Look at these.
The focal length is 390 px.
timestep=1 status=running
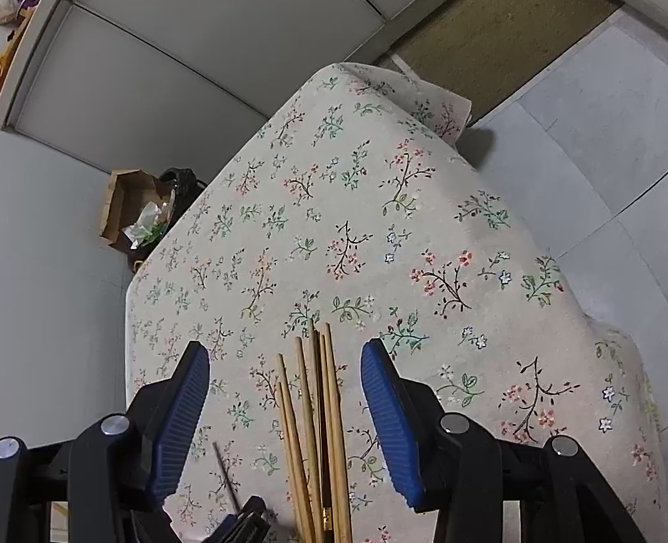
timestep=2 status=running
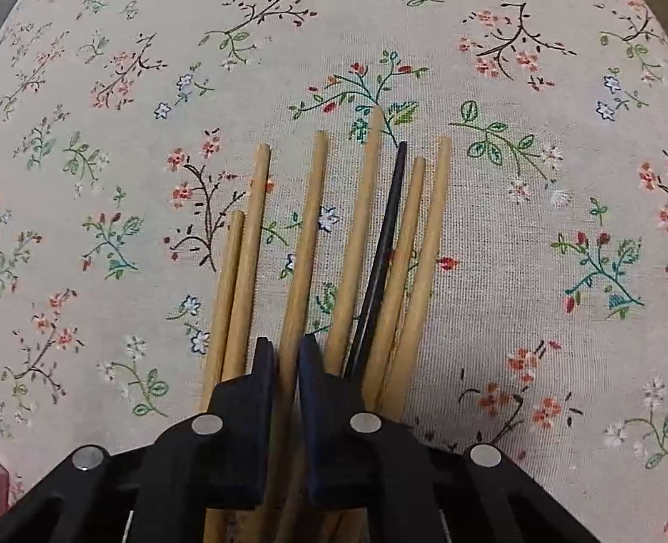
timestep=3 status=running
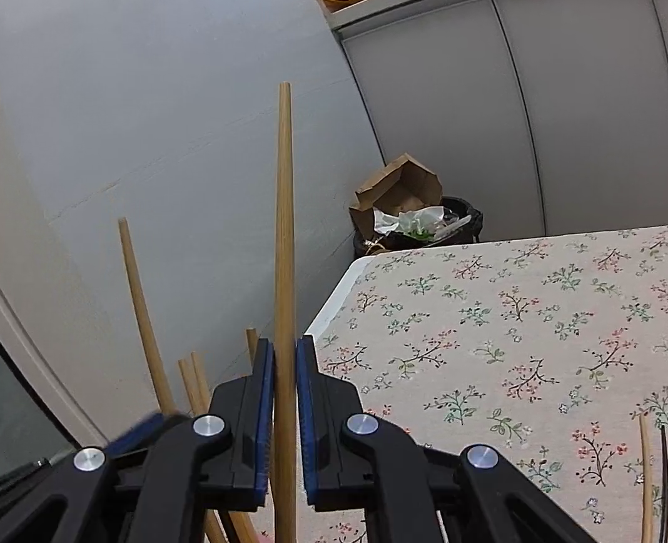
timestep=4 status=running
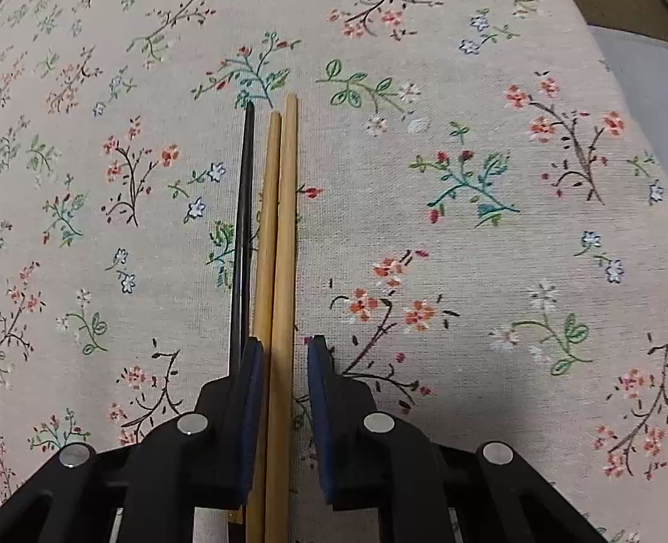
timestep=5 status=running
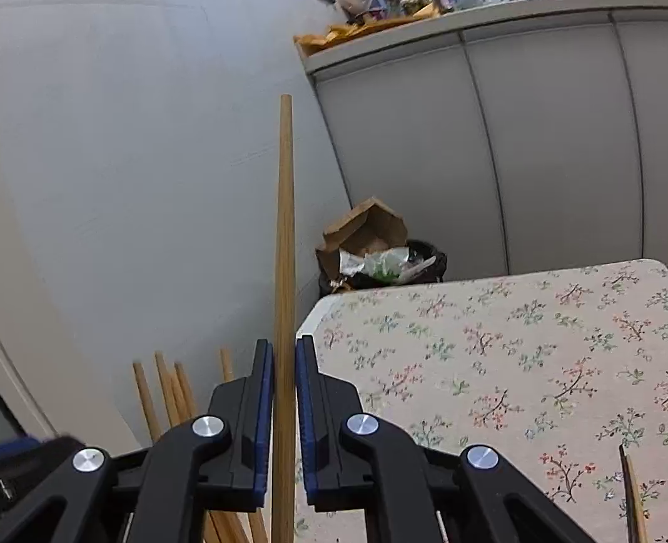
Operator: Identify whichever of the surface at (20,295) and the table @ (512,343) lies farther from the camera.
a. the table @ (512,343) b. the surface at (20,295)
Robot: a
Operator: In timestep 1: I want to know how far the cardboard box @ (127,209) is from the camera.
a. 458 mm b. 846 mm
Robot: b
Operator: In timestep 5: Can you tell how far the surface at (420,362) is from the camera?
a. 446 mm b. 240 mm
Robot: a
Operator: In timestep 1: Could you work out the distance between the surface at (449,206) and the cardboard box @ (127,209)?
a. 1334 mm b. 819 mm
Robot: b
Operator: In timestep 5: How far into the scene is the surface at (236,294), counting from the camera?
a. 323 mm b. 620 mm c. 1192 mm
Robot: b
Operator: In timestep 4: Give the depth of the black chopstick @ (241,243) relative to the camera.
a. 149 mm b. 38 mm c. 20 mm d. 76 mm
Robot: a
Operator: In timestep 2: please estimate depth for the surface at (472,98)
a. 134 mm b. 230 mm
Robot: a
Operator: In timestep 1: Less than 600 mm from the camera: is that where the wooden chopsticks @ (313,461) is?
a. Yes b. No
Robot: a
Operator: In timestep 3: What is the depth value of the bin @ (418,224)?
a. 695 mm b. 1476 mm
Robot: a
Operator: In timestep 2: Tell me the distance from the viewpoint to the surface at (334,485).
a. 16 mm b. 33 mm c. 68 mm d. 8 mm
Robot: c
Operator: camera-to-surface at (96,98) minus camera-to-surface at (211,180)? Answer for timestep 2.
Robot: 27 mm
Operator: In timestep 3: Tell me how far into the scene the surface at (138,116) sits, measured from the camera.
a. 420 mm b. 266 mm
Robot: a
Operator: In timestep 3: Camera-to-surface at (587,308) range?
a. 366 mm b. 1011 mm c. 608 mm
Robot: a
